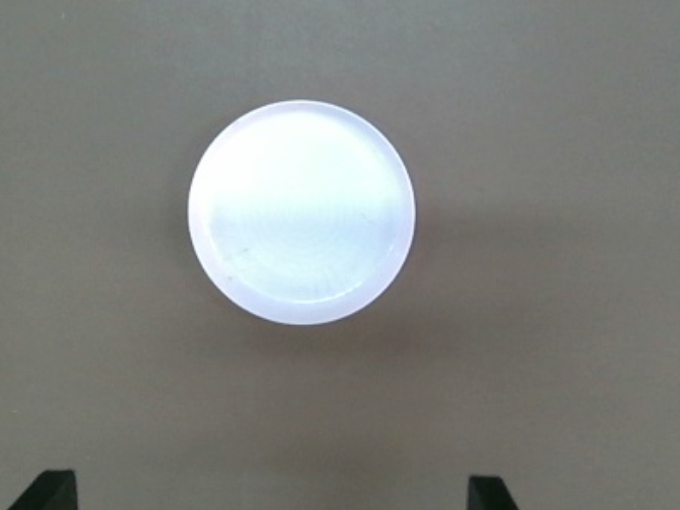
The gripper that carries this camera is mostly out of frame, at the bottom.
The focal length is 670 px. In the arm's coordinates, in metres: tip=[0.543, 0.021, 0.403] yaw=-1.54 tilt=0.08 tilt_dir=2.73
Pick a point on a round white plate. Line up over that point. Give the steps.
Round white plate: pixel (301, 213)
Spot straight below the gripper: (320, 232)
Gap right in the picture ≈ -0.015 m
Gap up in the picture ≈ 0.016 m
Picture right, in the arm's axes = (cos(yaw), sin(yaw)) = (cos(-1.54), sin(-1.54)) = (0.031, -1.000)
Picture up, in the arm's axes = (-sin(yaw), cos(yaw)) = (1.000, 0.031)
Move = gap right * picture right + gap up * picture up = -0.015 * (0.031, -1.000) + 0.016 * (1.000, 0.031) = (0.016, 0.015) m
Goal = tip + move = (0.543, 0.021) + (0.016, 0.015) = (0.559, 0.036) m
Length of the move = sqrt(0.016^2 + 0.015^2) = 0.022 m
Lined up before the move (within 0.02 m)? 0.022 >= 0.02, so no
